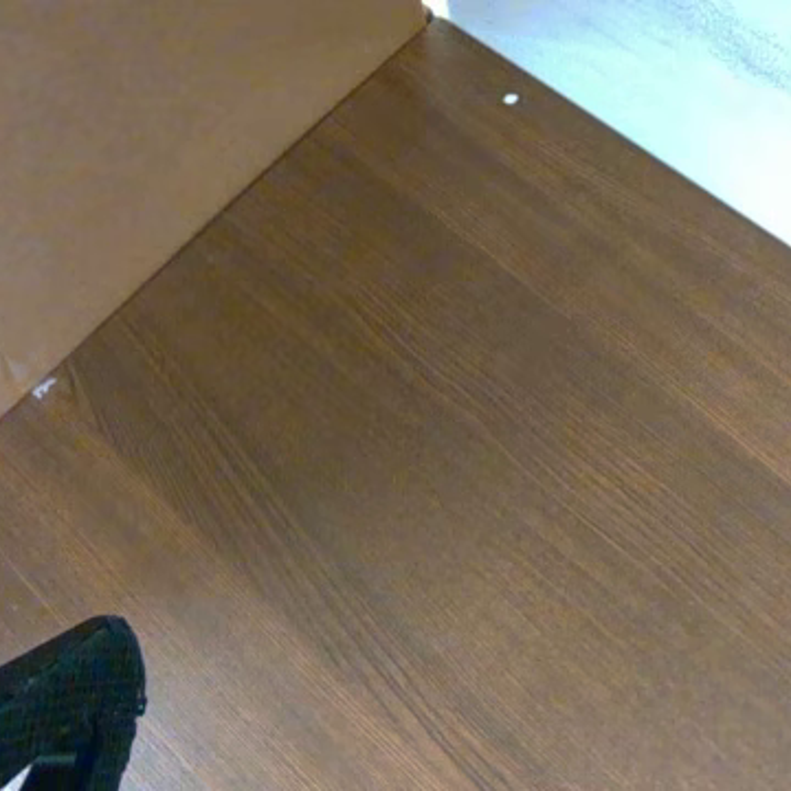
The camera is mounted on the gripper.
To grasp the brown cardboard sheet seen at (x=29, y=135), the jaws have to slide left.
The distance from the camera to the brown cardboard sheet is 0.392 meters.
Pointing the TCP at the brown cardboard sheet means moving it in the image up.
